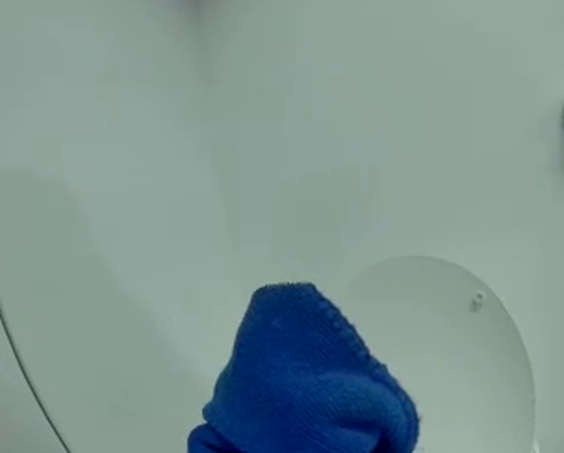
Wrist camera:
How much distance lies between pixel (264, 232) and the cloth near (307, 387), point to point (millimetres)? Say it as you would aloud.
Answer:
Eight hundred sixty-three millimetres
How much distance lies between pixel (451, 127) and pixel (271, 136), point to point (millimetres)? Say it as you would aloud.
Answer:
Five hundred fifty-two millimetres
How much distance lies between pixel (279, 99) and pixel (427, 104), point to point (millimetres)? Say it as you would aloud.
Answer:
Four hundred eighty-two millimetres
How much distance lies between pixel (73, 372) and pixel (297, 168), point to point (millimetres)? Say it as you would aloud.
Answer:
Eight hundred twenty-one millimetres
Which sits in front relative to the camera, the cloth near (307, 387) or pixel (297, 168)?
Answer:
The cloth near (307, 387)
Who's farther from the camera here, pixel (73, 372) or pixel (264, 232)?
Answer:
Pixel (264, 232)
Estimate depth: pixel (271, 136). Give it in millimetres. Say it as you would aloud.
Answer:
Nine hundred seventy-four millimetres
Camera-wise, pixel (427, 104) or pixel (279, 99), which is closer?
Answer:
Pixel (427, 104)
